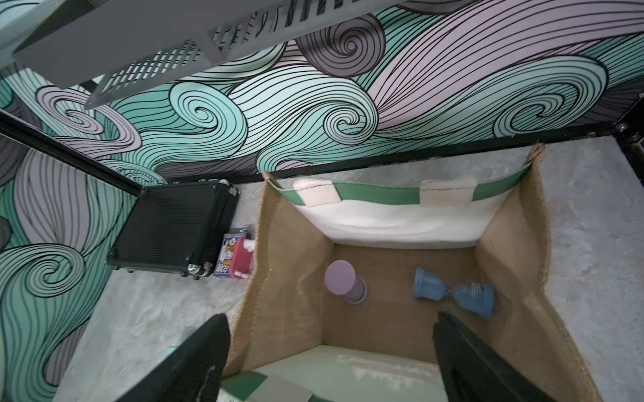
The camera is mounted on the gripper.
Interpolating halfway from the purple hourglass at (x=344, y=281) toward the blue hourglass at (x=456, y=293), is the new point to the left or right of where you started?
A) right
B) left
A
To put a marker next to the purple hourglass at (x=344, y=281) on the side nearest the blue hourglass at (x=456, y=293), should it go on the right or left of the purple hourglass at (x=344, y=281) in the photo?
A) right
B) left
A
